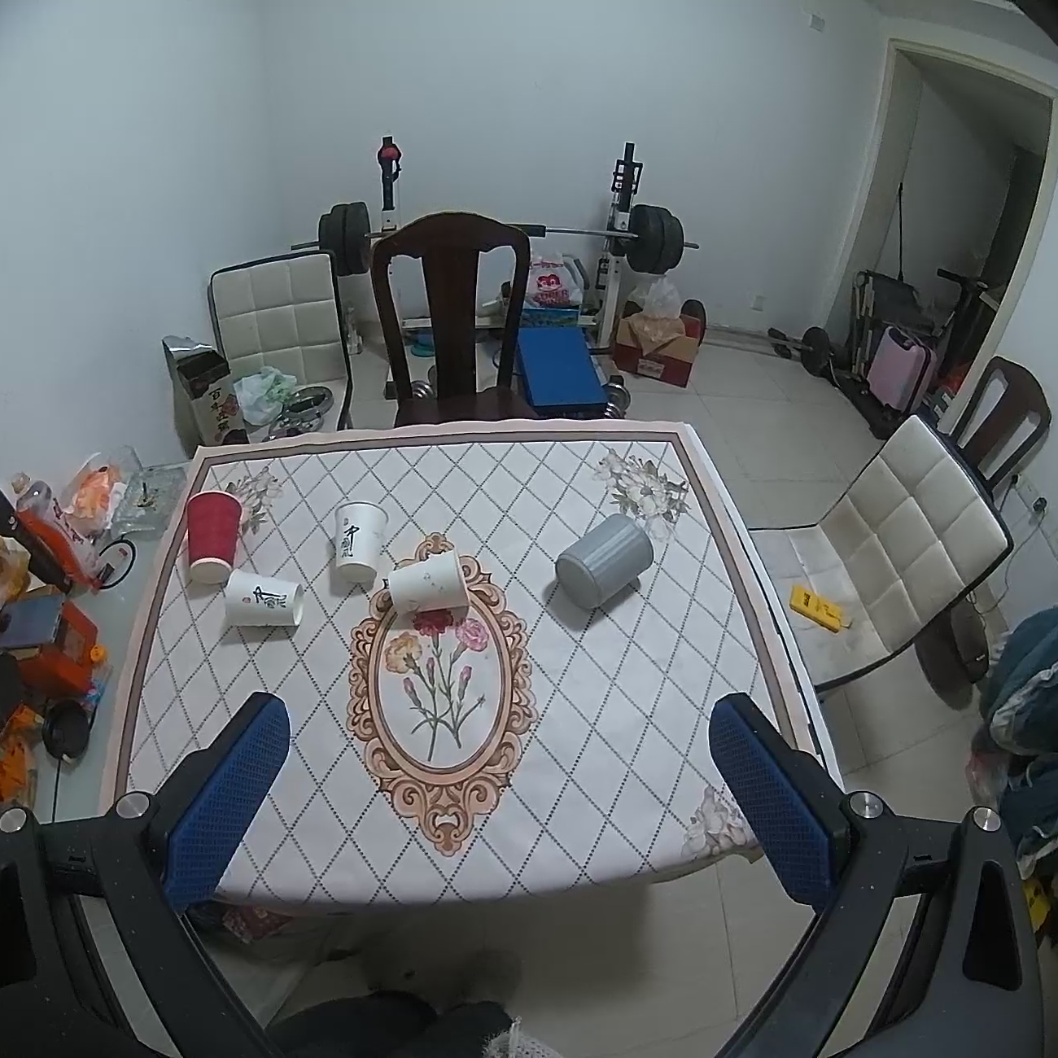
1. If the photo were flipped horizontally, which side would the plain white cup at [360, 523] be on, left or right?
right
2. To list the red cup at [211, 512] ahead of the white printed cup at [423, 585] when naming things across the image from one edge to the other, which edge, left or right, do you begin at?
left
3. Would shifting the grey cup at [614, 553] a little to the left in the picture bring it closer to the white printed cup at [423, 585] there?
yes
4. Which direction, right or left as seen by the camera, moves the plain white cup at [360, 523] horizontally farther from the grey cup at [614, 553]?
left
